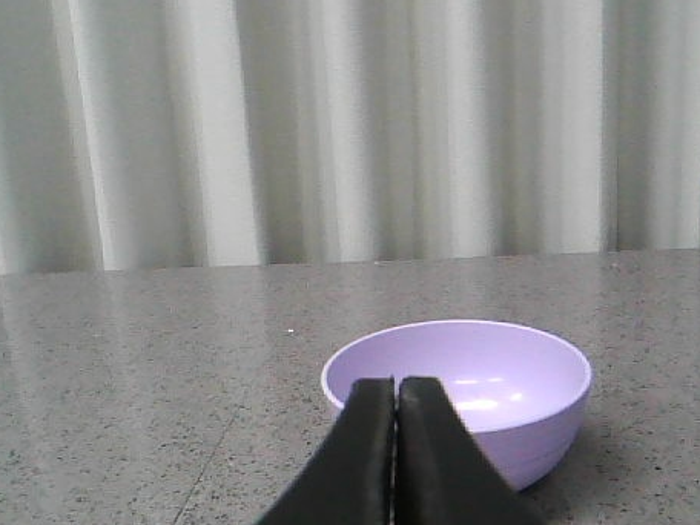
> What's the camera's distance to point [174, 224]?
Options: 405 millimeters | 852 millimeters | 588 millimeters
852 millimeters
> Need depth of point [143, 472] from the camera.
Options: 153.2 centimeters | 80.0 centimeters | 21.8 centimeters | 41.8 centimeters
41.8 centimeters
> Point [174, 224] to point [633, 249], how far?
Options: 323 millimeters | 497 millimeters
497 millimeters
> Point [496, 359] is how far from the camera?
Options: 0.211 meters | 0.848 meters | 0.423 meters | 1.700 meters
0.423 meters
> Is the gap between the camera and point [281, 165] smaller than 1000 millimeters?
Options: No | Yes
Yes
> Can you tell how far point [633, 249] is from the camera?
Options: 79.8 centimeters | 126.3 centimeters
79.8 centimeters
